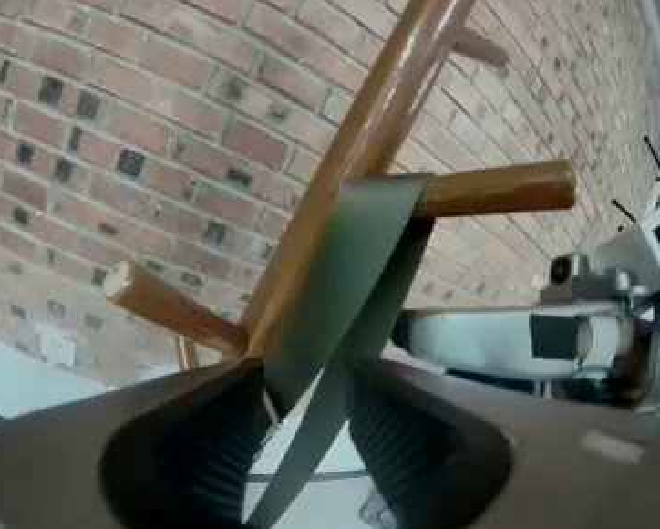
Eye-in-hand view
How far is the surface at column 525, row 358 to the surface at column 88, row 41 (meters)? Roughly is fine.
0.59

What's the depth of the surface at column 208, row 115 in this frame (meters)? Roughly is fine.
0.36

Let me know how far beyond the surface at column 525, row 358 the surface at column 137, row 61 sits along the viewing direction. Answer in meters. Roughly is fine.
0.19

